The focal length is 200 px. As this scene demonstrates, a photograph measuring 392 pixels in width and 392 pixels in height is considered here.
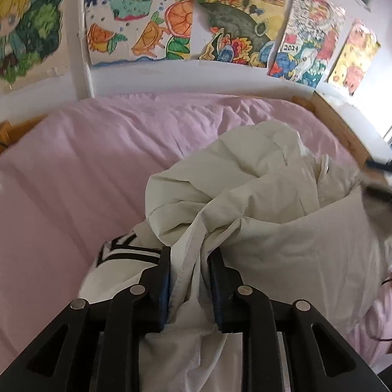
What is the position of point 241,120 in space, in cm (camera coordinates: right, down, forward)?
(12.0, -19.6, 47.9)

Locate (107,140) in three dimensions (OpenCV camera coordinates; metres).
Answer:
(-0.165, -0.106, 0.334)

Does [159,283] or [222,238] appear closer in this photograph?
[159,283]

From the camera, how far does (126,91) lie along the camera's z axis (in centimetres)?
47.8

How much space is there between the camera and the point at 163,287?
0.258 ft

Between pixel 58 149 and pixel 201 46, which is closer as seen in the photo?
pixel 58 149

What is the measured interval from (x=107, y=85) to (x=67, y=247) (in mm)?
437

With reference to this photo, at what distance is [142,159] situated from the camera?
0.340 meters

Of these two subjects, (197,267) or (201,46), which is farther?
(201,46)

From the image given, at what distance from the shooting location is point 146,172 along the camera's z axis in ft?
1.092

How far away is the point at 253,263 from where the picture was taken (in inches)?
4.79

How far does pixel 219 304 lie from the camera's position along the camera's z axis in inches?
2.76

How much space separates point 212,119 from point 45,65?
1.556 feet

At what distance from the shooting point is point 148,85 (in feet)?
1.593

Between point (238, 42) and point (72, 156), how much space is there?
0.529 meters

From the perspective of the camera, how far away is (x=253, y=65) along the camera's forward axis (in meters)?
0.507

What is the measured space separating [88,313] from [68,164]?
317 mm
